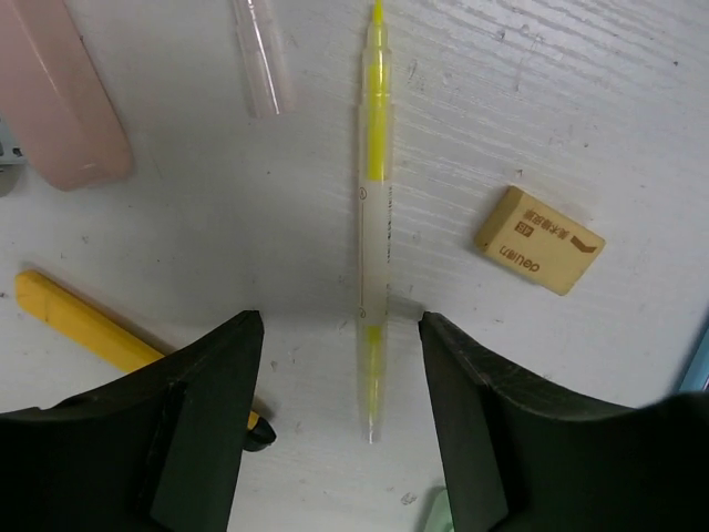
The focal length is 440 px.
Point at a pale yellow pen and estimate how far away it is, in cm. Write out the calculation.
Position in the image: (374, 255)
Edge pixels: (358, 221), (391, 221)
Size in the image = 391 - 358 = 33 px
Physical size ≈ 1.0 cm
Depth = focal length × physical size / size in the image = 440 × 1.0 / 33 = 13.3 cm
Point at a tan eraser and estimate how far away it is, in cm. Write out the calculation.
Position in the image: (540, 239)
Edge pixels: (489, 214), (584, 271)
Size in the image = √((584 - 489)² + (271 - 214)²) = 111 px
Physical size ≈ 3.4 cm
Depth = focal length × physical size / size in the image = 440 × 3.4 / 111 = 13.5 cm
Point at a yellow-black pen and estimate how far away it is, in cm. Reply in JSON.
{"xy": [83, 321], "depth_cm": 14.3}
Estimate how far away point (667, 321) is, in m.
0.158
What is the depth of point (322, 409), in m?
0.170
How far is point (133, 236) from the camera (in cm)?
13.7
